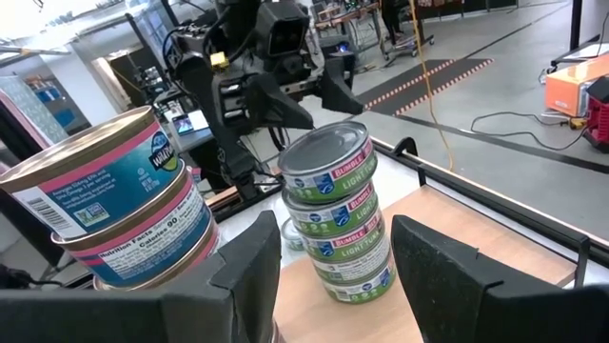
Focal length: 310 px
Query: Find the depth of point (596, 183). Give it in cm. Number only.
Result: 159.9
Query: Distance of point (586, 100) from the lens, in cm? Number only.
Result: 192.3
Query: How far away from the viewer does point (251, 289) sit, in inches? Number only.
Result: 3.0
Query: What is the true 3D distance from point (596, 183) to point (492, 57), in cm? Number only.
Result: 251.8
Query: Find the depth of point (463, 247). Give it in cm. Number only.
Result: 7.7
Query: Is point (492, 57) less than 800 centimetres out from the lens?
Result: yes
